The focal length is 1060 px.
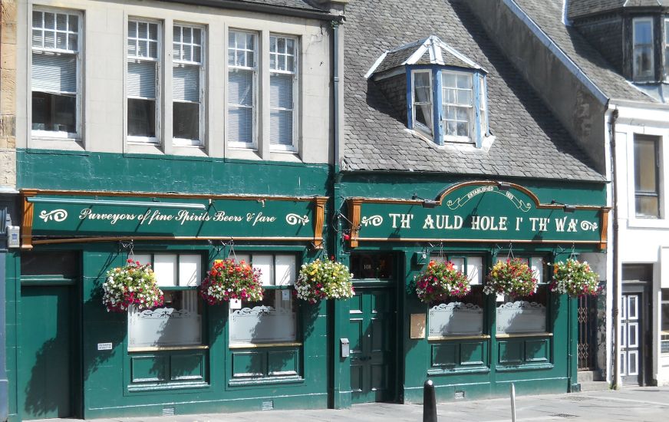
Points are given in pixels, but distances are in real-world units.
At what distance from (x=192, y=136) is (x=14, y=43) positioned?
3289 mm

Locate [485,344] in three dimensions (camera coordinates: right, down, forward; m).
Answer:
(2.92, 2.60, 20.50)

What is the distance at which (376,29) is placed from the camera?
893 inches

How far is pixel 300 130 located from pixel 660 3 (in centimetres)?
972

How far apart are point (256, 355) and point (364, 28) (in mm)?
8100

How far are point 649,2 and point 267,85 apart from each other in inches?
394

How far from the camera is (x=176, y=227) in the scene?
17.0m

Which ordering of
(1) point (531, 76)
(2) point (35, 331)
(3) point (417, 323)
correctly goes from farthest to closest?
1. (1) point (531, 76)
2. (3) point (417, 323)
3. (2) point (35, 331)

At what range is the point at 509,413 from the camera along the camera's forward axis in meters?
18.5

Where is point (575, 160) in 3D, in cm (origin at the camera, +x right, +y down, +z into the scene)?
(508, -106, 2225)

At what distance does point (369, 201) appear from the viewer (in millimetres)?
18828

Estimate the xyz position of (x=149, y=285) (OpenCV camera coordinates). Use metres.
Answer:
(-2.81, 1.14, 16.09)

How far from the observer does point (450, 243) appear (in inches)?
791

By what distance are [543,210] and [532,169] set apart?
85 cm

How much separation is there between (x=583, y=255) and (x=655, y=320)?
2.34 metres

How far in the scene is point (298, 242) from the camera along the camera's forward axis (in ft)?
59.8

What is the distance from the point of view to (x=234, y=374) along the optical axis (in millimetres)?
17578

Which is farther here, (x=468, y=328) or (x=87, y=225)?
(x=468, y=328)

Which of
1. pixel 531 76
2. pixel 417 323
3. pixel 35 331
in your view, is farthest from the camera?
pixel 531 76

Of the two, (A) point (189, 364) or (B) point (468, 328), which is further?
(B) point (468, 328)

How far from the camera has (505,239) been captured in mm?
20688

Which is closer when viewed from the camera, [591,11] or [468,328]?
[468,328]

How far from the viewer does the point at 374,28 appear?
74.4 feet
